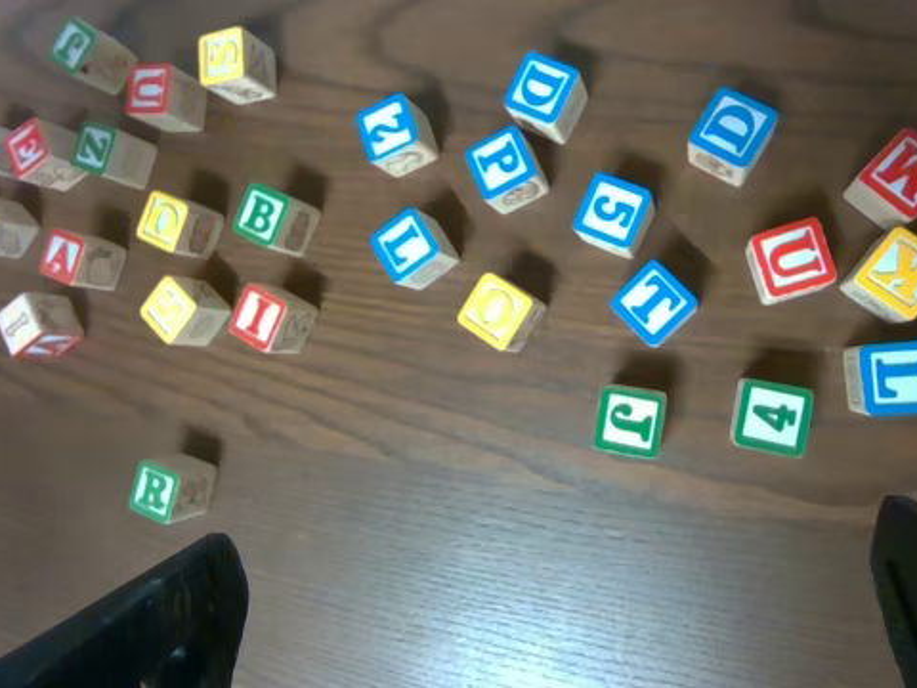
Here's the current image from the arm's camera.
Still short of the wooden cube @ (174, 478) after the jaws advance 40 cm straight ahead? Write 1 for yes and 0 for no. 0
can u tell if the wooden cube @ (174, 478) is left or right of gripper left
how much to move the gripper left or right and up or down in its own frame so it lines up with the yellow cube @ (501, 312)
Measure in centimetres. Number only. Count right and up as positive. (-1.9, -4.3)
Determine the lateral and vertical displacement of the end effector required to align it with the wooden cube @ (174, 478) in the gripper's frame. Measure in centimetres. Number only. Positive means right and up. (-20.8, -14.6)
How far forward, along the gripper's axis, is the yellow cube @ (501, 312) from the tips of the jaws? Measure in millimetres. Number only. 213
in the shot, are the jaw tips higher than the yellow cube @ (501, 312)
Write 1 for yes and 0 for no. 0
